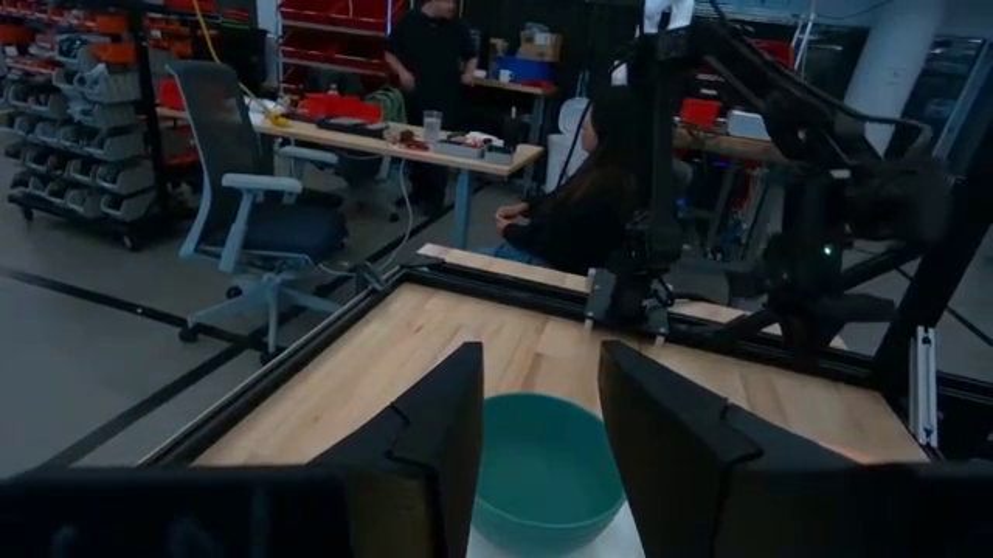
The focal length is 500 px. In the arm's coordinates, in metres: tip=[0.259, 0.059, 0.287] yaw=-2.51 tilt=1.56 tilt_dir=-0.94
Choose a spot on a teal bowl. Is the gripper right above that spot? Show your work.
Teal bowl: pixel (546, 464)
Where the gripper would land: below the picture
Error right in the picture: about 0.068 m
Error up in the picture: about 0.279 m
Picture right, in the arm's axes = (cos(yaw), sin(yaw)) = (cos(-2.51), sin(-2.51)) = (-0.807, -0.590)
Picture up, in the arm's axes = (-sin(yaw), cos(yaw)) = (0.590, -0.807)
Move = error right * picture right + error up * picture up = 0.068 * (-0.807, -0.590) + 0.279 * (0.590, -0.807) = (0.110, -0.265) m
New position = tip + move = (0.259, 0.059) + (0.110, -0.265) = (0.369, -0.206) m
Distance to move = sqrt(0.110^2 + (-0.265)^2) = 0.287 m
Lined up (within 0.02 m)? 0.287 >= 0.02, so no
